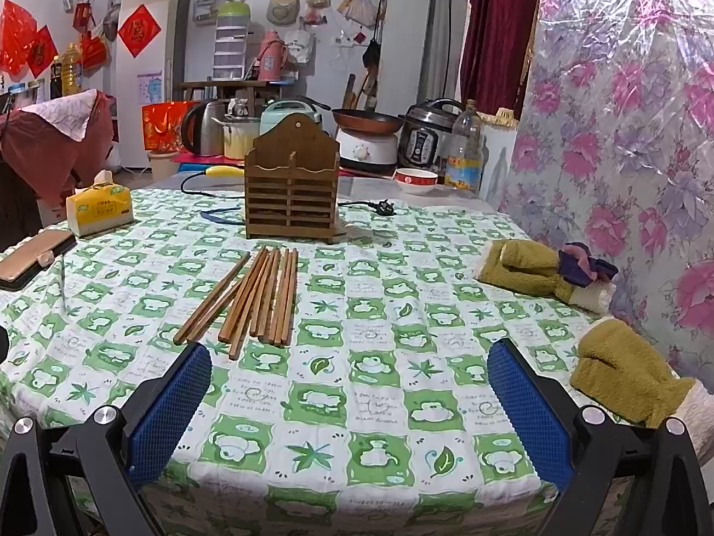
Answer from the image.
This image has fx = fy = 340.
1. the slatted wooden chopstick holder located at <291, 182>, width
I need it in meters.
0.143 m
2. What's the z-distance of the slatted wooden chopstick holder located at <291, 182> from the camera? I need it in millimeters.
499 mm
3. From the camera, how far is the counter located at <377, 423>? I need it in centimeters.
22.1 cm
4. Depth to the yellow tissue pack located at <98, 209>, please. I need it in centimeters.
46.0 cm
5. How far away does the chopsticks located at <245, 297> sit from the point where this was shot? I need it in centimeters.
35.5 cm
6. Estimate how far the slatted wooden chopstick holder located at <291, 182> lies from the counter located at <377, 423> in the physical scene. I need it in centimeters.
37.4 cm
